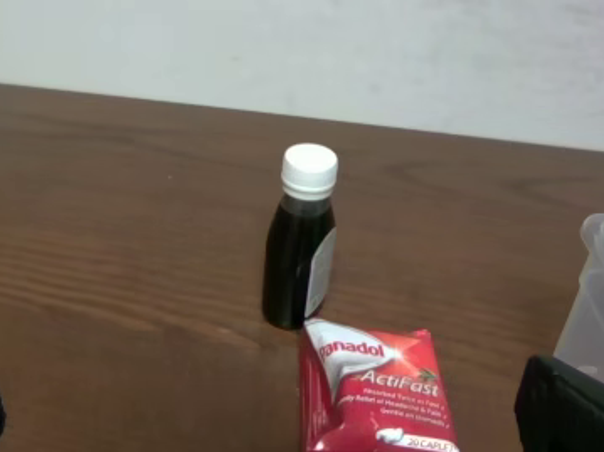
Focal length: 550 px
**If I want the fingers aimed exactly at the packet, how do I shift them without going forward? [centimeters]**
right: 5.9 cm; down: 12.7 cm

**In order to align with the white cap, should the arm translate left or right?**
right

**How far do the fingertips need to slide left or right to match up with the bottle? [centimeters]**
right: 3.1 cm

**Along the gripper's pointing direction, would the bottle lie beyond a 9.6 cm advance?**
yes

